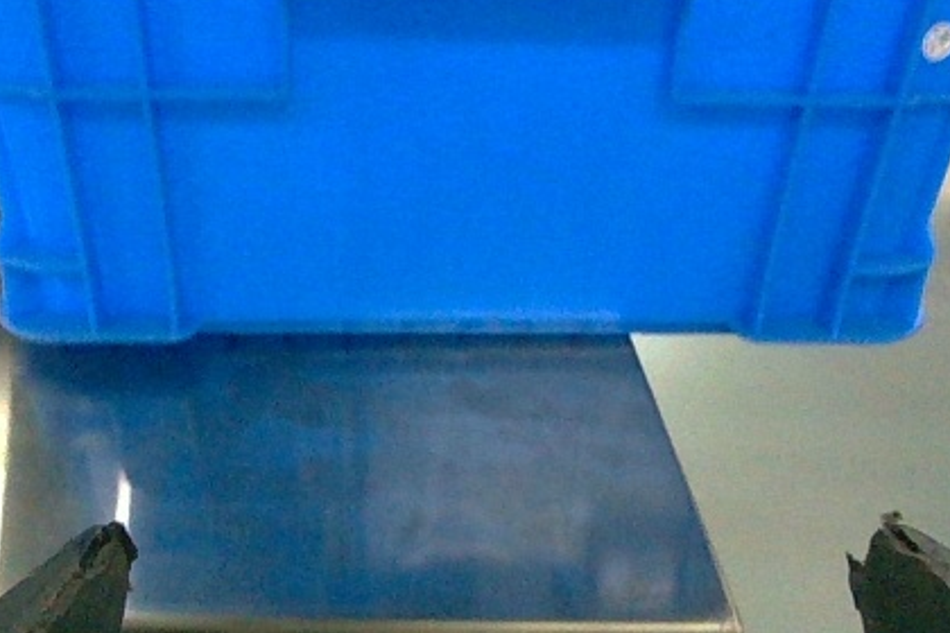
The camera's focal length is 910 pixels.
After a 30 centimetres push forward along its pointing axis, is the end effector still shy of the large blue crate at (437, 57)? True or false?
false
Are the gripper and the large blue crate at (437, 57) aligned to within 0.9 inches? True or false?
true
